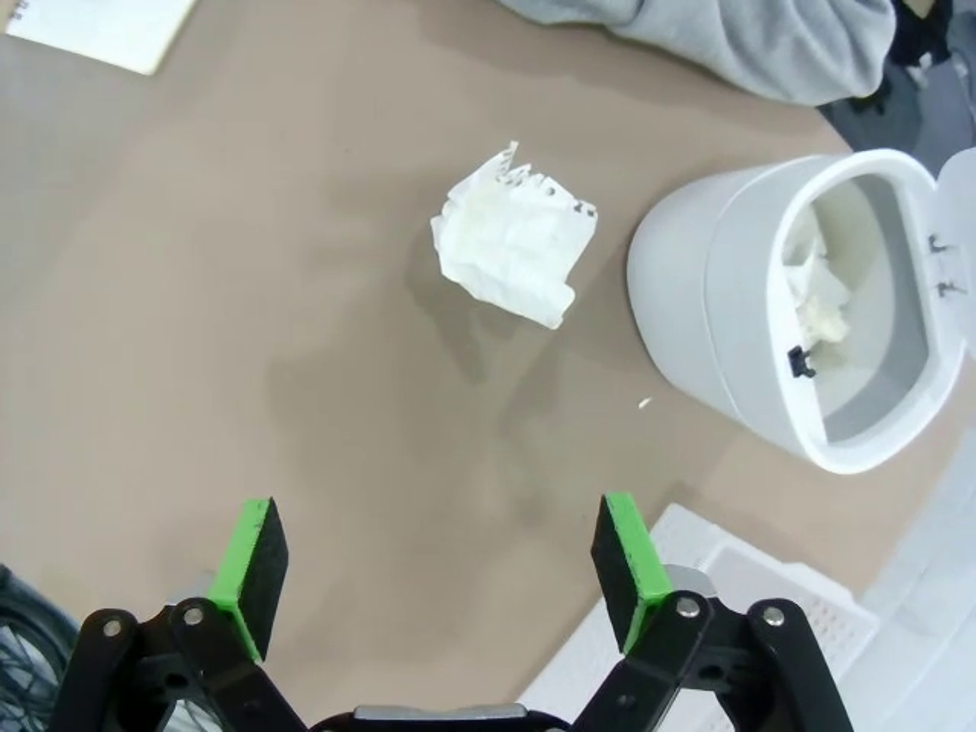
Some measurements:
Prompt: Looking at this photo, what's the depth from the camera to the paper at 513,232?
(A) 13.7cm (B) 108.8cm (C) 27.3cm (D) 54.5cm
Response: C

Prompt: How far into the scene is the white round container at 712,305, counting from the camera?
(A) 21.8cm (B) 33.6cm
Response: A

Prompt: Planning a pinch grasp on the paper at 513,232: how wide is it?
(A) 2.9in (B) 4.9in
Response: A

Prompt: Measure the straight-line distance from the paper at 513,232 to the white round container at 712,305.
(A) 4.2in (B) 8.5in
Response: A

